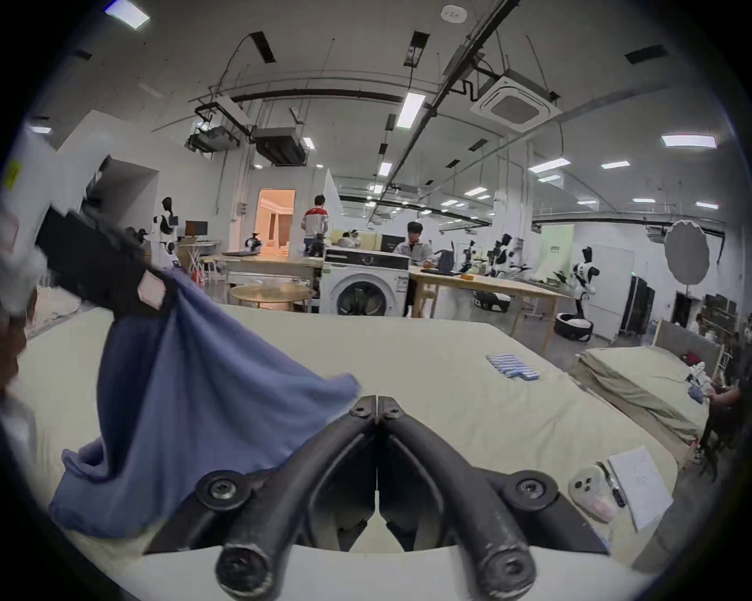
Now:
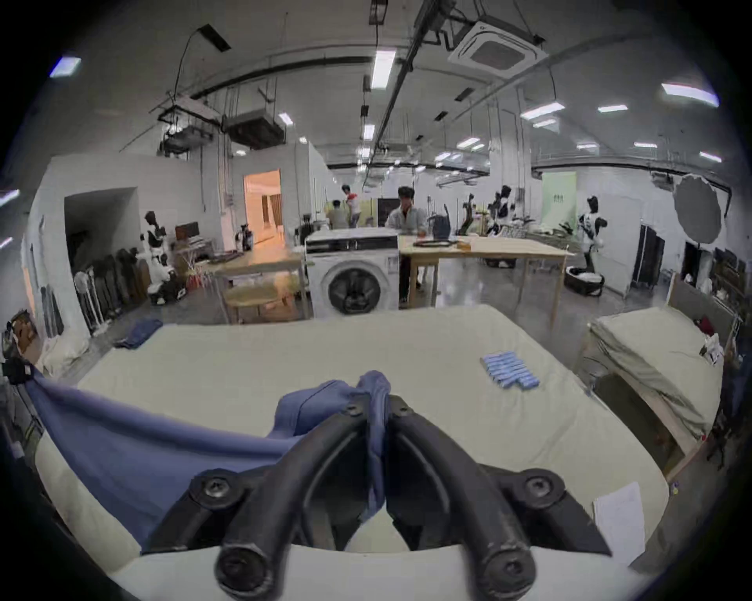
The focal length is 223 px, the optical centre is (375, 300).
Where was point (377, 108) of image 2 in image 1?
[396, 148]
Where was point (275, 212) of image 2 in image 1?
[281, 231]
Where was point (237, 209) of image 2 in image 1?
[247, 220]
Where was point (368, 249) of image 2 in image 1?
[381, 266]
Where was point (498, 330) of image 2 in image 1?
[499, 341]
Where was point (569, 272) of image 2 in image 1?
[559, 318]
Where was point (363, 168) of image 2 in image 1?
[372, 204]
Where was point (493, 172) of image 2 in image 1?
[495, 223]
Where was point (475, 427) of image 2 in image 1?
[490, 401]
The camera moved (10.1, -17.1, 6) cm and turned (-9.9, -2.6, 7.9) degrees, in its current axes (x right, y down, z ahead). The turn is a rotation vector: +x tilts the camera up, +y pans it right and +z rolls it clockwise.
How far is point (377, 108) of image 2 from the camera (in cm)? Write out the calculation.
In image 1: (396, 148)
Lens distortion: too large to triangulate
Depth ~ 625.9 cm
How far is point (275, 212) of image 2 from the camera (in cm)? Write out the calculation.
In image 1: (281, 231)
Lens distortion: too large to triangulate
Depth ~ 599.5 cm
